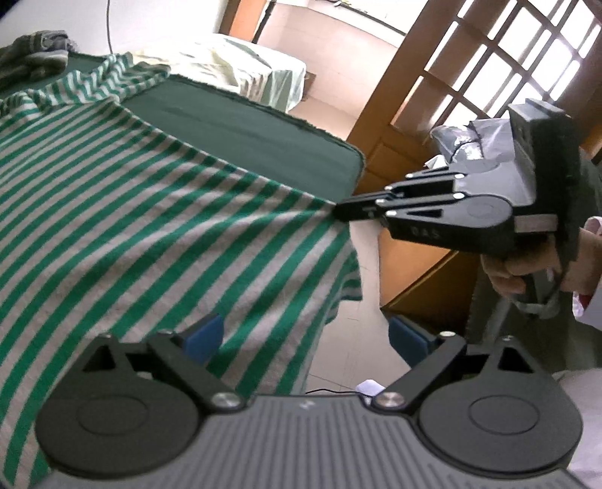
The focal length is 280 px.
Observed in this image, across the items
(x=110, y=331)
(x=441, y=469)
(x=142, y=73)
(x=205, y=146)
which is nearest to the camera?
(x=441, y=469)

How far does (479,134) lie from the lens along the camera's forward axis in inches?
36.38

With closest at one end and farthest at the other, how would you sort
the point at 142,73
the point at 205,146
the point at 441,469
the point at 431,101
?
1. the point at 441,469
2. the point at 205,146
3. the point at 142,73
4. the point at 431,101

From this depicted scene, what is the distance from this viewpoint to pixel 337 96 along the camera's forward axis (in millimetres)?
2497

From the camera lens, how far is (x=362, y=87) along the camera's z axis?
2380 mm

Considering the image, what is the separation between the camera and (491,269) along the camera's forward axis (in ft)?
0.587

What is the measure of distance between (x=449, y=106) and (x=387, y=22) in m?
1.467

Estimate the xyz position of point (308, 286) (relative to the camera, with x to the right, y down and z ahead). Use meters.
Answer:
(-0.002, 0.025, 0.206)

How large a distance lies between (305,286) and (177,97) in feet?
0.978

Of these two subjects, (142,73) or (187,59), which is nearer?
(142,73)

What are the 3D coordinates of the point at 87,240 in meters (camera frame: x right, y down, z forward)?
(-0.158, -0.009, 0.153)

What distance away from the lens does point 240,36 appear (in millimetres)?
1159

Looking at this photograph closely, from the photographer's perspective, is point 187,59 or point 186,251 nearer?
point 186,251

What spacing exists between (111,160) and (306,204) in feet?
0.619

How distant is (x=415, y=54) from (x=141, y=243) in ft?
4.719

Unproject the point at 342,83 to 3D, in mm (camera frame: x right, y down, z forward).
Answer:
(313, -1647, 2387)

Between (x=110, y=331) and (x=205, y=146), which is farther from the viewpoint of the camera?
(x=205, y=146)

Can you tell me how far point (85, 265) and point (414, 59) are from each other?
1.481 metres

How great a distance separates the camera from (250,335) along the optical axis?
0.167 meters

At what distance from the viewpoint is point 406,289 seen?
1.137 meters

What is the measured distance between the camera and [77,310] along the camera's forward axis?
126mm

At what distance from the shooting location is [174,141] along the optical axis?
0.775ft

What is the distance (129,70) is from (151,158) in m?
0.251
